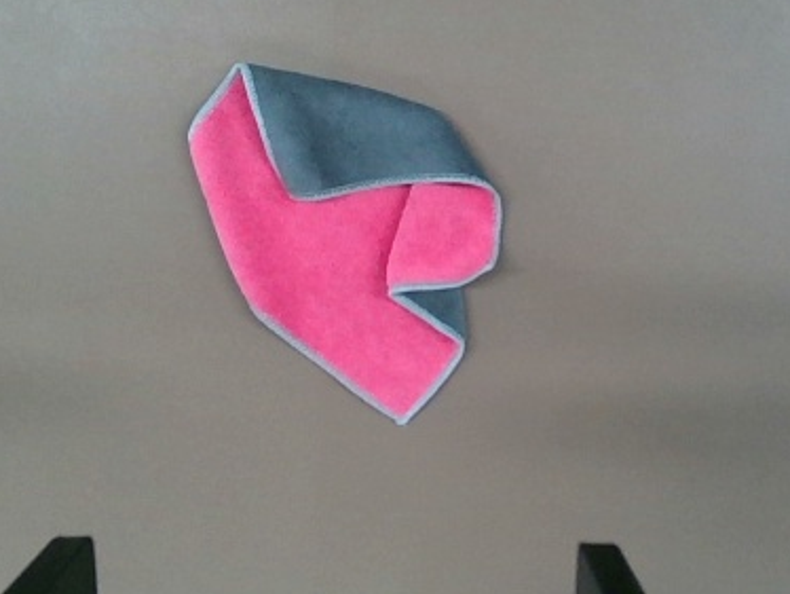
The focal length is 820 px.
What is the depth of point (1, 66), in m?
0.547
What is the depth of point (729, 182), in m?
0.552
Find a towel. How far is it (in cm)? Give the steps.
Position in the image: (341, 237)
Edge pixels: (204, 106), (465, 306)
Span in the image = sqrt((465 - 204)^2 + (306 - 106)^2) = 329 px
Actual span: about 22.3 cm
Depth = focal length * actual span / span in the image = 820 * 22.3 / 329 = 55.6 cm
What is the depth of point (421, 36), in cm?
54.0
